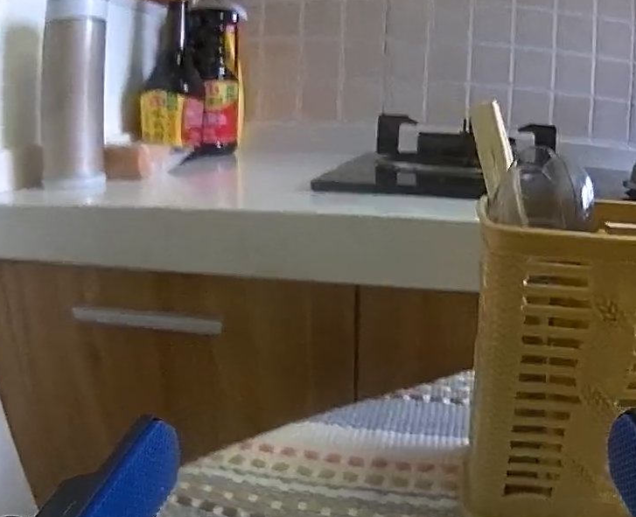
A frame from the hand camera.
Along the viewing direction, how far away is pixel 349,286 (millimeters)? Answer in JSON.
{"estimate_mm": 382}
For this image, determine the depth of pixel 468,177. In millimeters, please. Answer in JSON.
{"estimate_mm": 550}
Not the pixel distance, the real one: how far is pixel 468,177 from pixel 145,24 (millimeters)? Answer in JSON.
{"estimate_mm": 556}
Tell me which of pixel 59,452 and pixel 145,24 is more distant from the lens. Answer in JSON.
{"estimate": "pixel 145,24"}
